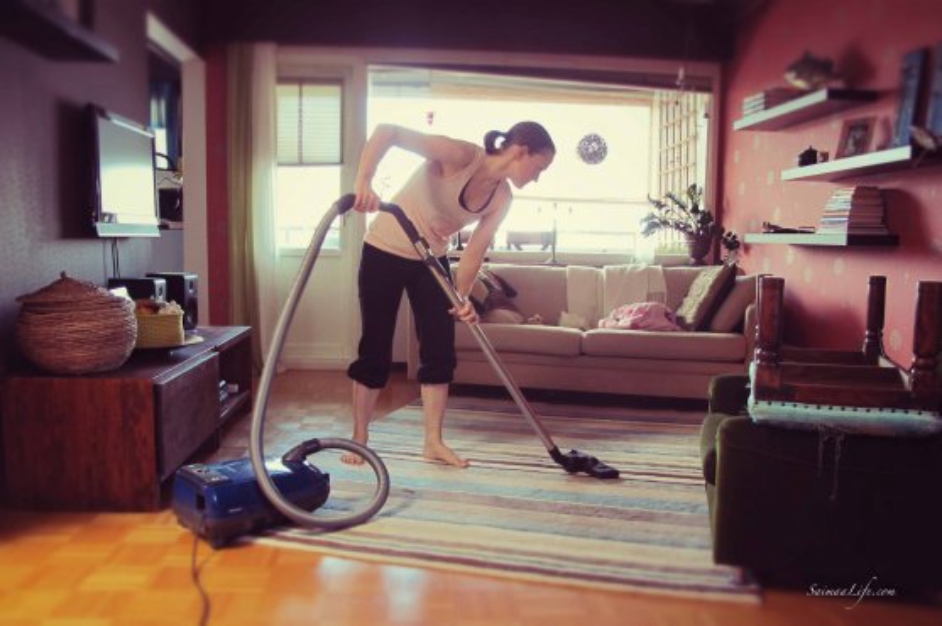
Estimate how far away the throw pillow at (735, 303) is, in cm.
394.8
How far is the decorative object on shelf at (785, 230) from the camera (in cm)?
375.2
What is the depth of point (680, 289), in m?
4.39
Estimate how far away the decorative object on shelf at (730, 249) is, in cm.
471.5
